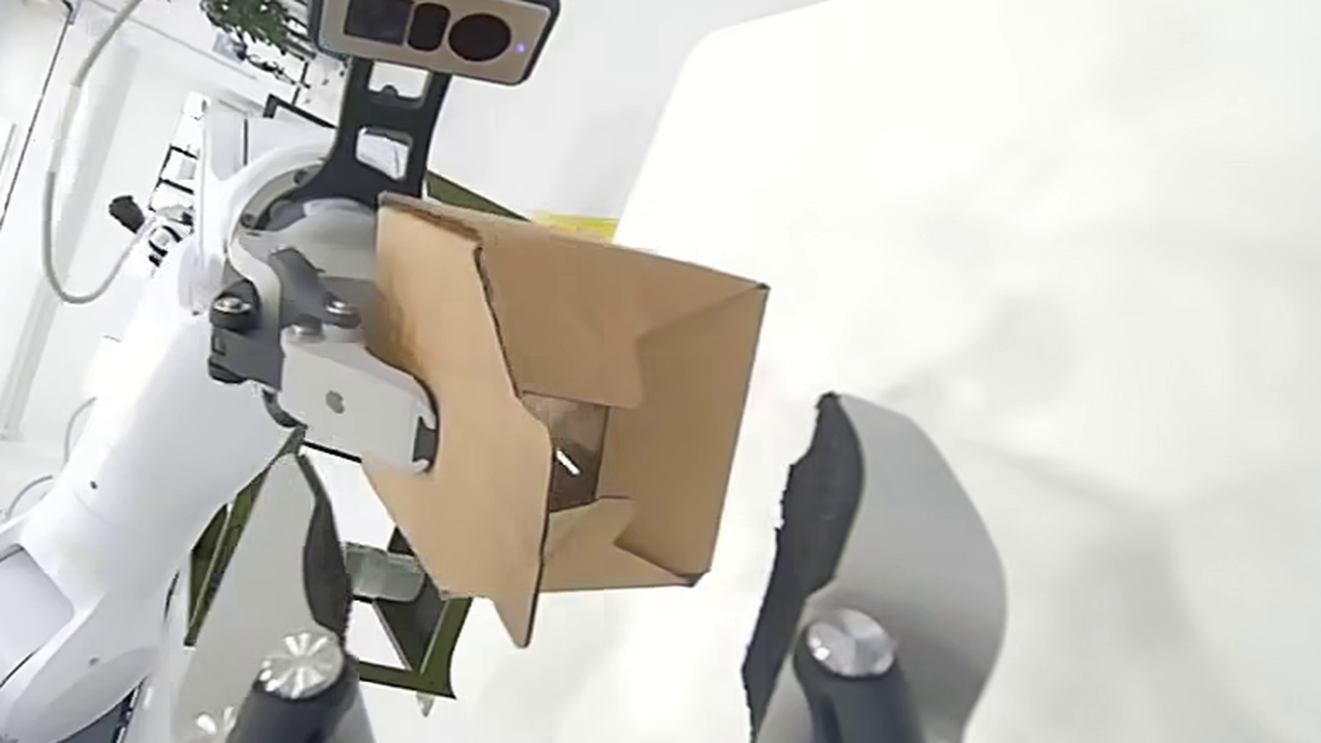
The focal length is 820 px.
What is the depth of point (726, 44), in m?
0.618
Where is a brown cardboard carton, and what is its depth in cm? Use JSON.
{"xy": [584, 377], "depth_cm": 17.1}
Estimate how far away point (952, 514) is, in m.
0.092
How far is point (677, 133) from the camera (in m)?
0.656
